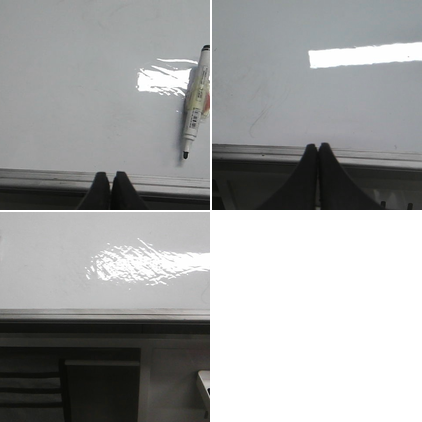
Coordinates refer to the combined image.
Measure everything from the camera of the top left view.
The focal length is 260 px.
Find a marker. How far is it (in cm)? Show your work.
Position in the image: (196, 103)
Edges: (186, 158), (205, 45)
Span in the image = sqrt((205 - 186)**2 + (158 - 45)**2) = 115 px
Actual span ~ 13.3 cm
Distance = focal length * actual span / span in the image = 260 * 13.3 / 115 = 30.1 cm
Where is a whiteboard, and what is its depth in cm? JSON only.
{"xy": [47, 90], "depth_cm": 32.1}
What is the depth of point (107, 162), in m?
0.294
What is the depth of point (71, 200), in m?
0.282
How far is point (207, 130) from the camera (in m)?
0.305
